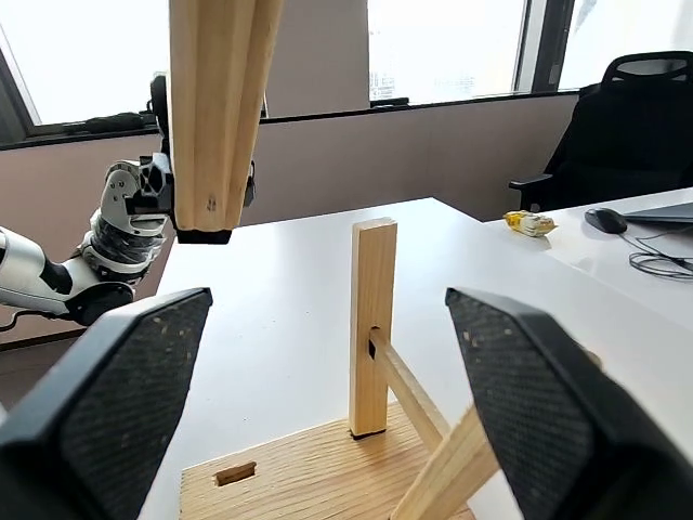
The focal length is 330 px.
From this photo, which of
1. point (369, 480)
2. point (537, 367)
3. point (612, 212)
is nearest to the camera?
point (537, 367)

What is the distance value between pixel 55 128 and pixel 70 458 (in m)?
1.719

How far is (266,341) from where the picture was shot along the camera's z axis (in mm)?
484

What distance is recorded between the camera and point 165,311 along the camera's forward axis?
7.7 cm

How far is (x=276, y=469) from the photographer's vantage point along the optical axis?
30.3cm

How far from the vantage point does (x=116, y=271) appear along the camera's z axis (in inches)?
16.40

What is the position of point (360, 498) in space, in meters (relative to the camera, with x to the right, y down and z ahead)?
(0.017, 0.187, 0.279)

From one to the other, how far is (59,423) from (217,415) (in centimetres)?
37.2

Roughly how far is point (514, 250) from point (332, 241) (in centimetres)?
39.0

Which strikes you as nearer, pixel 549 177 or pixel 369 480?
pixel 369 480

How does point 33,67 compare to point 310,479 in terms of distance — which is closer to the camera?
point 310,479

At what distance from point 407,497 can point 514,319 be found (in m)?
0.216

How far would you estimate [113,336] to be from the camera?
6.5 centimetres

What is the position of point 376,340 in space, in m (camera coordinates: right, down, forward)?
(0.031, 0.055, 0.283)

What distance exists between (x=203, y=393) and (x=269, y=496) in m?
0.168

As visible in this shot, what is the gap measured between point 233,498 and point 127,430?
0.276 meters

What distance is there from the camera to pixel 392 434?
326mm

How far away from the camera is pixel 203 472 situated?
0.995 ft

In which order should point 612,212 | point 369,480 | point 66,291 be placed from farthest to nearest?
point 612,212, point 66,291, point 369,480

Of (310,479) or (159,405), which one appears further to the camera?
(310,479)

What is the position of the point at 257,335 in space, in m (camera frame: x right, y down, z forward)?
(-0.126, 0.088, 0.497)

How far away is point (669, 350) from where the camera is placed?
1.388 ft

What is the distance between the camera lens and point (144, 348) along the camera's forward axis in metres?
0.070
